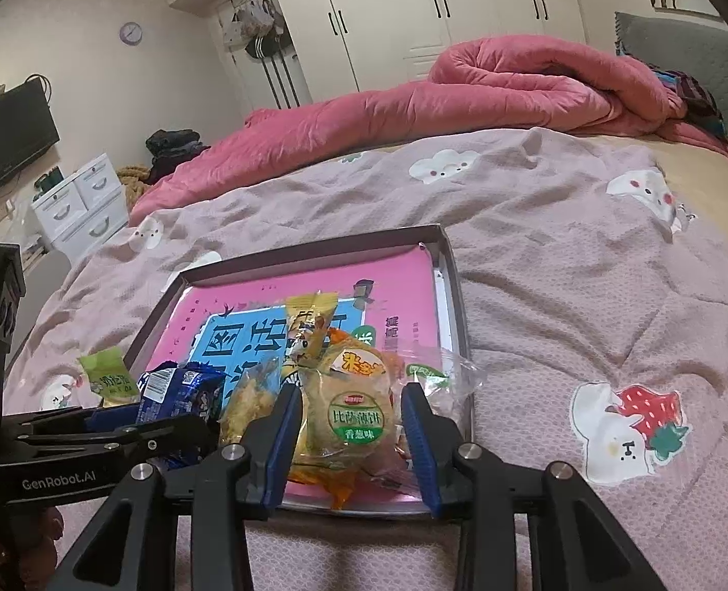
> Report the depth value at the green label at [353, 413]. Tell me briefly.
It's about 12.8 centimetres away.
> distance from camera to the bunched pink fleece blanket at [486, 96]? Tell me briefly.
It's roughly 54.0 centimetres from the lens.
> Any idea how far the bunched pink fleece blanket at [486, 96] is from the green label at [353, 413]? Tell me briefly.
Roughly 68.8 centimetres in a straight line.
